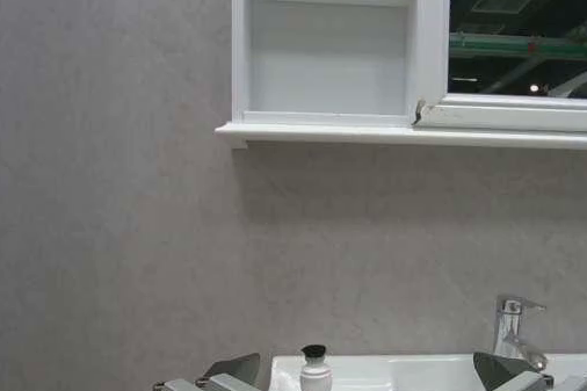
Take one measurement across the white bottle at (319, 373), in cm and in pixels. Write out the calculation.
Physical span ≈ 3.8 cm
Endpoints: (301, 373), (331, 373)
Apparent span = 331 - 301 = 30 px
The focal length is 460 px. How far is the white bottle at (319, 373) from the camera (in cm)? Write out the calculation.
Distance = focal length × physical span / apparent span = 460 × 3.8 / 30 = 58.3 cm
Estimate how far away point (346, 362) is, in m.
0.80
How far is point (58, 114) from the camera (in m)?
0.75
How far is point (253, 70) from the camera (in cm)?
76.4
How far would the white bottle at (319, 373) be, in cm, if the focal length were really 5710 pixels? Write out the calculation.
Distance = focal length × physical span / apparent span = 5710 × 3.8 / 30 = 723.3 cm
